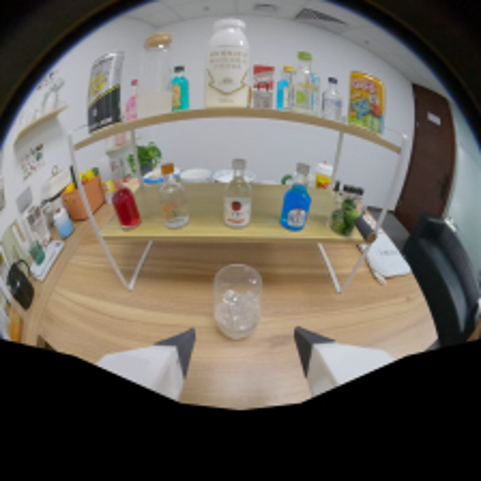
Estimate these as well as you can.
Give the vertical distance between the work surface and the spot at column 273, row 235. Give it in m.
0.159m
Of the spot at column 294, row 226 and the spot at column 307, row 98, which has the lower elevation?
the spot at column 294, row 226
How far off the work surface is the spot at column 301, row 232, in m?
0.159m
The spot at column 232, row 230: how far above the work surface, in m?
0.159m
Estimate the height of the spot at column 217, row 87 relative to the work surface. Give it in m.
0.355m
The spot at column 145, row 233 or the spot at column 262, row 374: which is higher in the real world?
the spot at column 145, row 233
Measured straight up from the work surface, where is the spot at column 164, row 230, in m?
0.159m
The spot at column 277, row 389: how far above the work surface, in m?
0.000m
